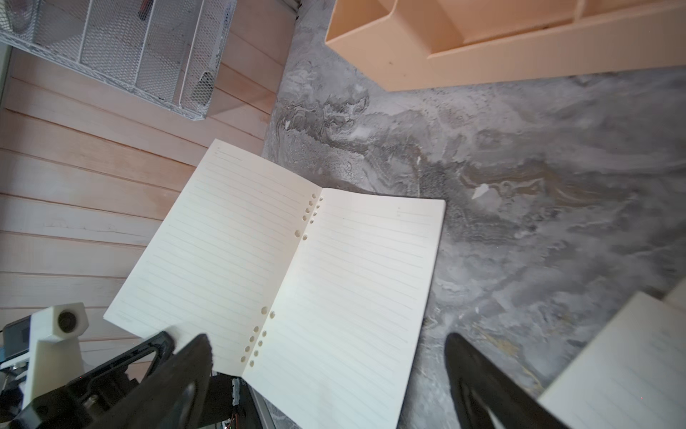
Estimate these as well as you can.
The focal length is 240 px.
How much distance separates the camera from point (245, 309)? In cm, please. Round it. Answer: 26 cm
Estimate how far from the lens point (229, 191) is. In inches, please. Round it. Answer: 11 in
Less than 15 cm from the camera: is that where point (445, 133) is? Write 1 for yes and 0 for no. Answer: 0
